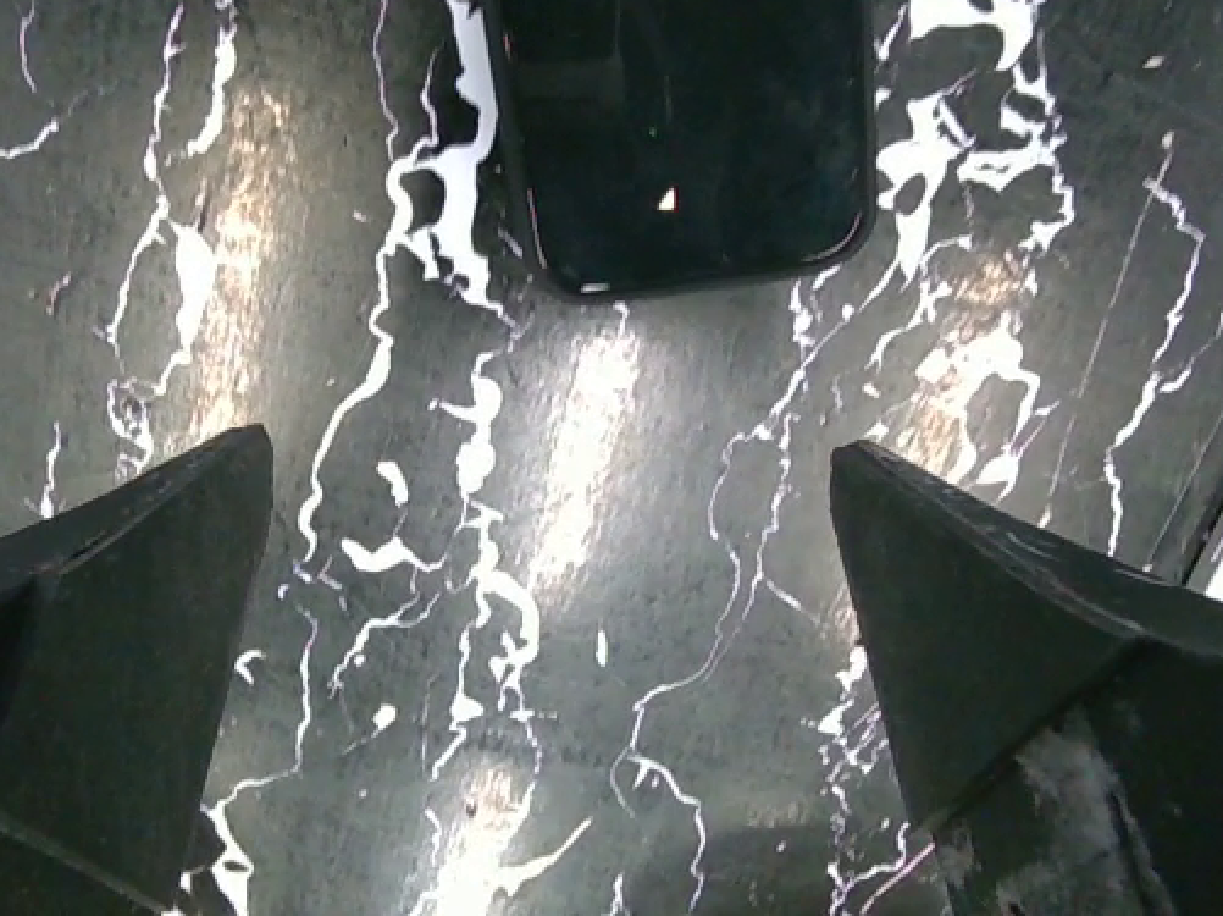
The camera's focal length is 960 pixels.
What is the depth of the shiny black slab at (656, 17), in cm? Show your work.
Actual span ≈ 7.8 cm
Edge pixels: (485, 23), (865, 11)
Span in pixels = √((865 − 485)² + (23 − 11)²) = 380 px
Distance from the camera = focal length × actual span / span in pixels = 960 × 7.8 / 380 = 19.7 cm
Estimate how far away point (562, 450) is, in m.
0.225
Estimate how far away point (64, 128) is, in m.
0.197
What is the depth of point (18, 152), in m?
0.198
